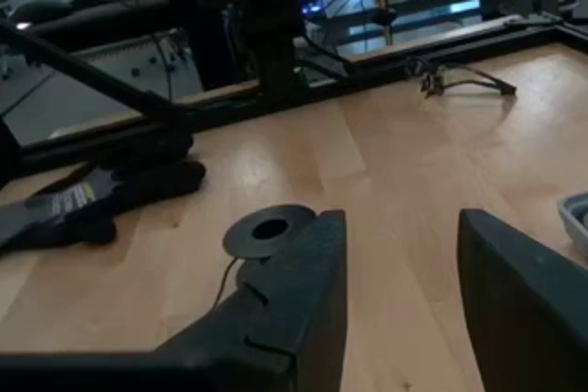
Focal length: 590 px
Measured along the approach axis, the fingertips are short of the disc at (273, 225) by 27.7 cm.
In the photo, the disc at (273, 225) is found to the left of the gripper.
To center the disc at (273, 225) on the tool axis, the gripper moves 6.9 cm left and 15.2 cm down.
